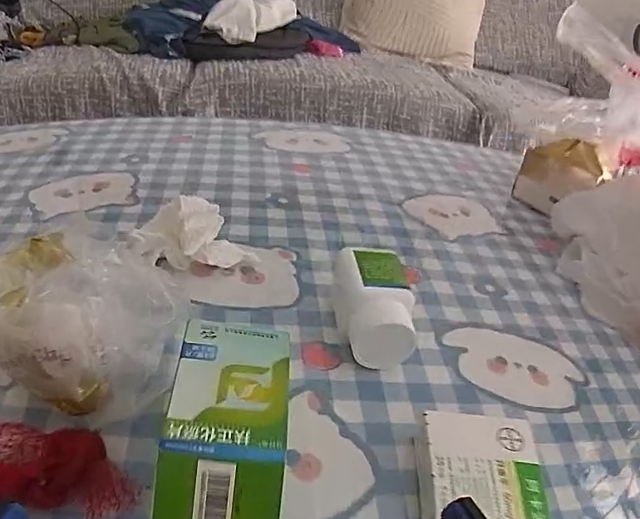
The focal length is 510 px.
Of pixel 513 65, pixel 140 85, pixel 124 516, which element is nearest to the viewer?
pixel 124 516

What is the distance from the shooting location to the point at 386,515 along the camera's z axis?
0.696ft

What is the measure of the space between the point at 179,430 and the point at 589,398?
26.7 centimetres

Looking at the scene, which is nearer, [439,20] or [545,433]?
[545,433]

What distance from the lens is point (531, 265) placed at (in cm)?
42.9

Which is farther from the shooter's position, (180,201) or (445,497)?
(180,201)

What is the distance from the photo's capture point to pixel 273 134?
23.12 inches

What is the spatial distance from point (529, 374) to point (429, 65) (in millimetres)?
1305

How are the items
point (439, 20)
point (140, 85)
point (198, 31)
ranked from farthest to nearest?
point (439, 20), point (198, 31), point (140, 85)

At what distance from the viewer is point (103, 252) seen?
231 millimetres

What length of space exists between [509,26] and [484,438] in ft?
5.767

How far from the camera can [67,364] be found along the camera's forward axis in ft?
0.658

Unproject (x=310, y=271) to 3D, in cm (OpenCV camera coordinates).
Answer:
(-0.7, 0.9, 36.2)

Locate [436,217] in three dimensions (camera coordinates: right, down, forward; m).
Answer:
(0.108, -0.041, 0.467)

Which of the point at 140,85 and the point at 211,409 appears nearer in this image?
the point at 211,409

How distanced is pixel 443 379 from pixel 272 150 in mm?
336

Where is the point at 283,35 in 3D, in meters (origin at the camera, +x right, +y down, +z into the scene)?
(-0.074, -0.594, 1.257)

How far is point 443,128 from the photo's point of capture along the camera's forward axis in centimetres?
116.1

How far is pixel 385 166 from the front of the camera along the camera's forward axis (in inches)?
21.73

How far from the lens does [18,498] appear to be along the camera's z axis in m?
0.168

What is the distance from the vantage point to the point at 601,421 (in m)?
0.285

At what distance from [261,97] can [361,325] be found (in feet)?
2.939

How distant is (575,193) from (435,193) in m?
0.144
